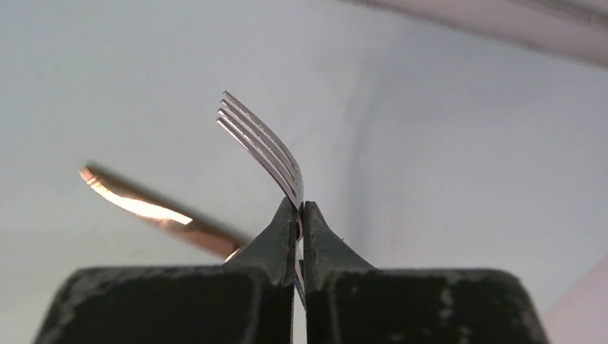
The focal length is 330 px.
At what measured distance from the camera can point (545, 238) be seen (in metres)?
0.31

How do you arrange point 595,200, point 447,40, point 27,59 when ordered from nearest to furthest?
1. point 27,59
2. point 447,40
3. point 595,200

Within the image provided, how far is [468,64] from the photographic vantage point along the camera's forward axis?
18.3 cm

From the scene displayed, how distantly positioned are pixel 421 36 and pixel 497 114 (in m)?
0.08

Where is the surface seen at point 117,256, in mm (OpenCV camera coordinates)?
(-120, 55, 211)

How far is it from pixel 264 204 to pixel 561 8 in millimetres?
213

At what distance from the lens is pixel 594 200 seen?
286mm

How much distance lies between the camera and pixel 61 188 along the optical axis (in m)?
0.17

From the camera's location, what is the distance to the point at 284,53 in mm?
158

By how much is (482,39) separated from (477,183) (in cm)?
10.8

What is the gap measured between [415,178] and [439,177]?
1.9 centimetres

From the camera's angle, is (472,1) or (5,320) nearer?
(472,1)

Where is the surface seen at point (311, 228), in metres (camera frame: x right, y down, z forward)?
(0.003, 0.019, 0.108)

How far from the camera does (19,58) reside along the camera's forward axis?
0.14 metres

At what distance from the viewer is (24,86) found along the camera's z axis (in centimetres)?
14.4

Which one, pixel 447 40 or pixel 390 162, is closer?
pixel 447 40

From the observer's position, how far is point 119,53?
0.471 feet

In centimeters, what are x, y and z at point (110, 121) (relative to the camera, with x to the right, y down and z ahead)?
(-9.5, -2.5, 16.0)

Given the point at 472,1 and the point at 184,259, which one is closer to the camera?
the point at 472,1

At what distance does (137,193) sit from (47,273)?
0.291 feet

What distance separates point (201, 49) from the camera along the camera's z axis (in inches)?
5.90

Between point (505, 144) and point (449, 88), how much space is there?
0.07 meters

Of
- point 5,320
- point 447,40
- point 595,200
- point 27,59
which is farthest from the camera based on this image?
point 595,200
